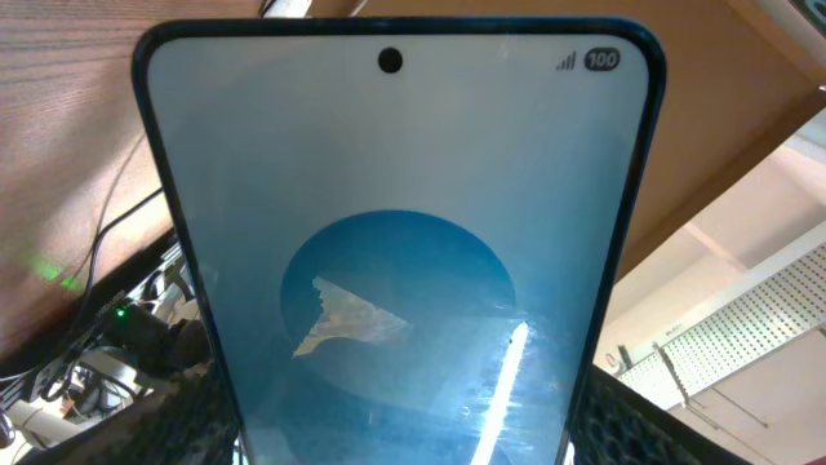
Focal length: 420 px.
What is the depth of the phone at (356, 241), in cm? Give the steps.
True size ≈ 7.7 cm
Opposite edges: (181, 241), (622, 241)
Size in pixels = 622 − 181 = 441 px
Depth = focal length × true size / size in pixels = 420 × 7.7 / 441 = 7.3 cm
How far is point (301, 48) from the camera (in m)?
0.060
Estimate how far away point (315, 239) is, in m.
0.074
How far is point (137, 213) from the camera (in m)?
0.456
